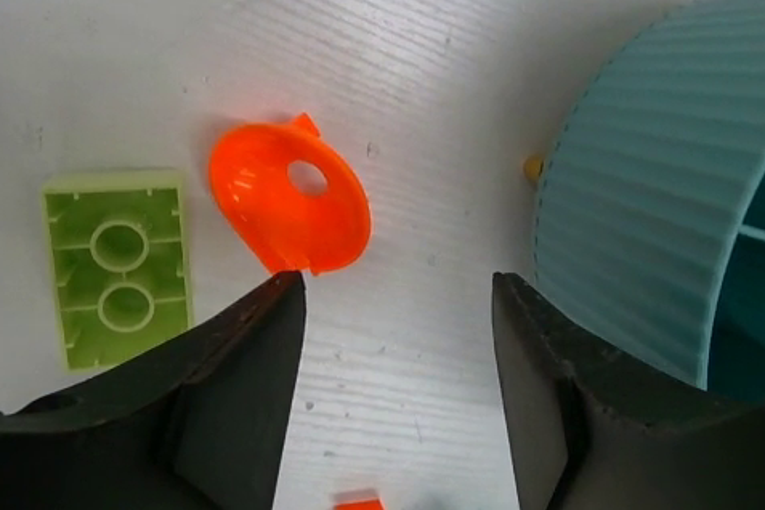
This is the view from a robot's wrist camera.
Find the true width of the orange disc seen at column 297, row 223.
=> 1.8 inches
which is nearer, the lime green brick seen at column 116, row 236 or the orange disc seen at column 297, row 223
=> the lime green brick
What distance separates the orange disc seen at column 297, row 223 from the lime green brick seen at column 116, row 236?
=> 1.8 inches
